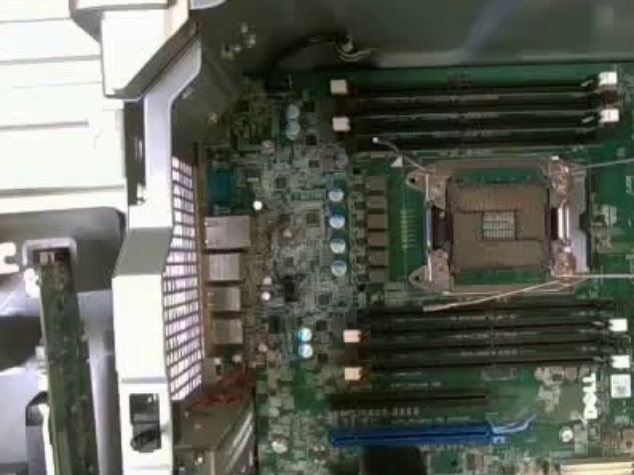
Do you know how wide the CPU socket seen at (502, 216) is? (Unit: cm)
8.6cm.
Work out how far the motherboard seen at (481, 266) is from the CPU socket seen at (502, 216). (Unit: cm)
3.1cm.
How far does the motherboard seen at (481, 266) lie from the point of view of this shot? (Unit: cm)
35.7cm.
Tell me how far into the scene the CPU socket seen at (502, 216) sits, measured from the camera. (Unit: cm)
35.8cm.
